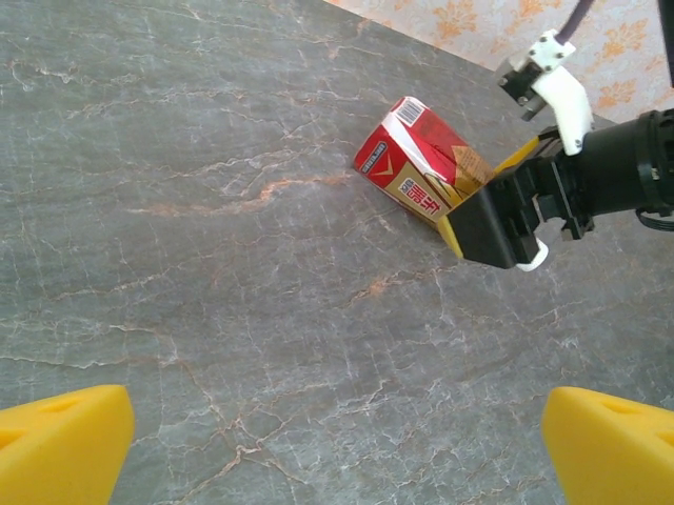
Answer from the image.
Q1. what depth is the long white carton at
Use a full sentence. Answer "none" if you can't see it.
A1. none

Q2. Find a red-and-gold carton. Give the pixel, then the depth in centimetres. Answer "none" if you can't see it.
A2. [416, 158], 32.4 cm

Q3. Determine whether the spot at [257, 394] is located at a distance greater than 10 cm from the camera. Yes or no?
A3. yes

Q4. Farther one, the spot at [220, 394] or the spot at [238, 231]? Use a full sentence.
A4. Out of the spot at [220, 394] and the spot at [238, 231], the one further from the camera is the spot at [238, 231].

